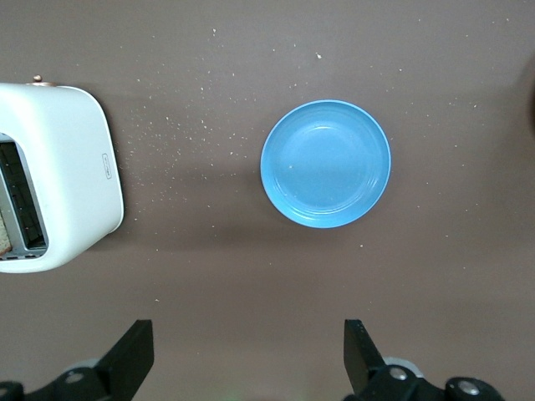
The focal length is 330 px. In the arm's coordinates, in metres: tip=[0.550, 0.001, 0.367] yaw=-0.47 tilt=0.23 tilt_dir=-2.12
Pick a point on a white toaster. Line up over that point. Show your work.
White toaster: at (60, 185)
Where the gripper would land: (267, 172)
Gap right in the image ≈ -0.238 m
Gap up in the image ≈ 0.018 m (measured parallel to the ground, though from here the point appears below the landing spot)
Image right, in the arm's axes = (cos(yaw), sin(yaw)) = (cos(-0.47), sin(-0.47)) = (0.892, -0.453)
Image up, in the arm's axes = (-sin(yaw), cos(yaw)) = (0.453, 0.892)
Move = gap right × image right + gap up × image up = -0.238 × (0.892, -0.453) + 0.018 × (0.453, 0.892) = (-0.204, 0.124) m
Goal = tip + move = (0.550, 0.001) + (-0.204, 0.124) = (0.346, 0.125) m
Length of the move = √((-0.204)² + 0.124²) = 0.239 m
Lined up before the move (within 0.02 m)? 0.239 ≥ 0.02, so no
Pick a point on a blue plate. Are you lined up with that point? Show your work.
Blue plate: at (326, 154)
Where the gripper would land: (267, 172)
Gap right in the image ≈ 0.092 m
Gap up in the image ≈ 0.024 m
Image right, in the arm's axes = (cos(yaw), sin(yaw)) = (cos(-0.47), sin(-0.47)) = (0.892, -0.453)
Image up, in the arm's axes = (-sin(yaw), cos(yaw)) = (0.453, 0.892)
Move = gap right × image right + gap up × image up = 0.092 × (0.892, -0.453) + 0.024 × (0.453, 0.892) = (0.093, -0.020) m
Goal = tip + move = (0.550, 0.001) + (0.093, -0.020) = (0.643, -0.019) m
Length of the move = √(0.093² + (-0.020)²) = 0.095 m
Lined up (within 0.02 m)? 0.095 ≥ 0.02, so no
